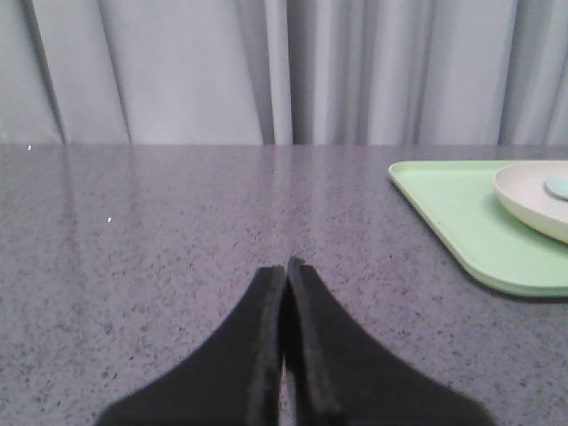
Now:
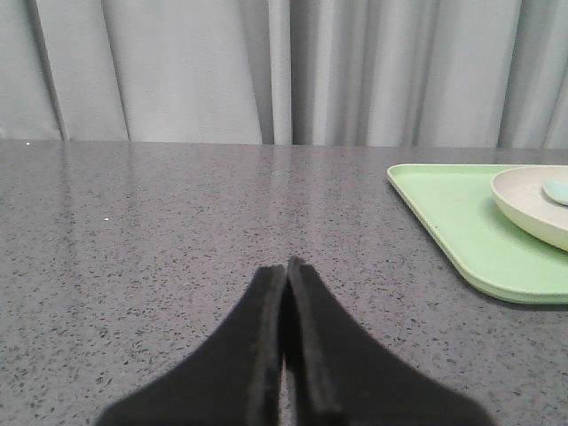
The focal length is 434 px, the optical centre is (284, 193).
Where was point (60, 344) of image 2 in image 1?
[66, 340]
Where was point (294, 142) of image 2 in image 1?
[294, 142]
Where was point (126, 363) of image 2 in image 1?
[131, 358]
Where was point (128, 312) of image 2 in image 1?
[132, 309]
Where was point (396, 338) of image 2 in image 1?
[401, 331]
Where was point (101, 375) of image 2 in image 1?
[107, 370]
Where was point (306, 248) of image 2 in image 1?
[309, 246]
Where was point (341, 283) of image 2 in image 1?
[345, 279]
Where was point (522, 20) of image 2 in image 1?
[520, 18]
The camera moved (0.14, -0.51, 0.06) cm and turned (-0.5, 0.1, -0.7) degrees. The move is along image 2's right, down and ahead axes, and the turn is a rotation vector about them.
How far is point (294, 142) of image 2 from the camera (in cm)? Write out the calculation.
Same point in image 1: (294, 142)
Lens distortion: small
Corrected for the turn = (294, 142) rotated by (0.5, -0.1, 0.7) degrees = (294, 138)
Shift in y = 138 - 142 = -4 px, too small to triangulate
Depth ≈ 66.8 cm
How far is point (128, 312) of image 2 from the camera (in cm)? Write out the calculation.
Same point in image 1: (132, 309)
Lens distortion: small
Corrected for the turn = (132, 309) rotated by (0.5, -0.1, 0.7) degrees = (130, 303)
Shift in y = 303 - 312 = -9 px, too small to triangulate
Depth ≈ 26.0 cm
